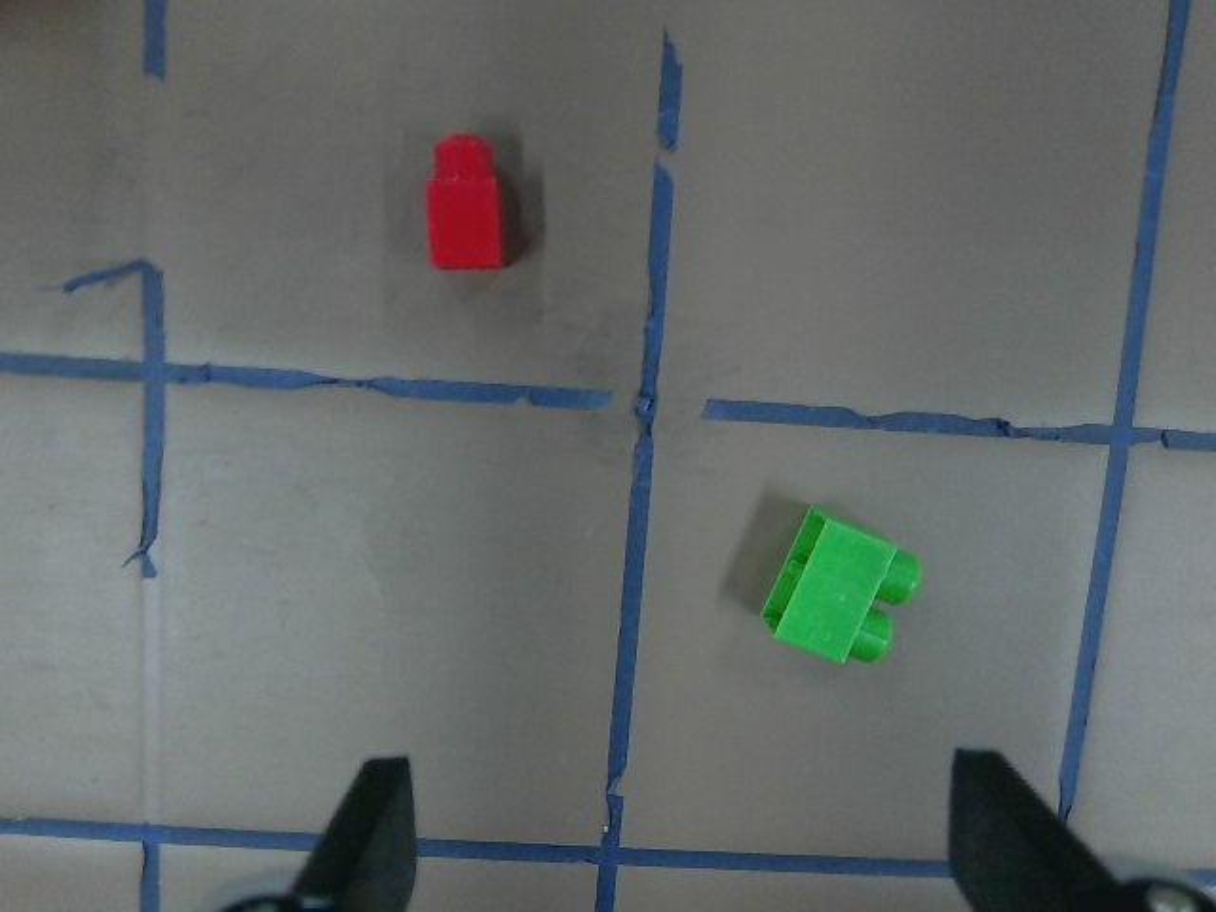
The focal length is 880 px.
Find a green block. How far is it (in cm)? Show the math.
Position in the image: (842, 569)
Opposite edges: (815, 651), (869, 534)
Apparent span = sqrt((869 - 815)**2 + (651 - 534)**2) = 129 px
Real span ~ 6.2 cm
Distance from the camera = focal length * real span / apparent span = 880 * 6.2 / 129 = 42.3 cm
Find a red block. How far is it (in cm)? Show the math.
Position in the image: (462, 190)
Opposite edges: (459, 135), (468, 268)
Apparent span = sqrt((468 - 459)**2 + (268 - 135)**2) = 133 px
Real span ~ 6.0 cm
Distance from the camera = focal length * real span / apparent span = 880 * 6.0 / 133 = 39.7 cm
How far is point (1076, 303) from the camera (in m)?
0.436
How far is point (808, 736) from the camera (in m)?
0.465
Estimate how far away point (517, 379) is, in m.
0.434
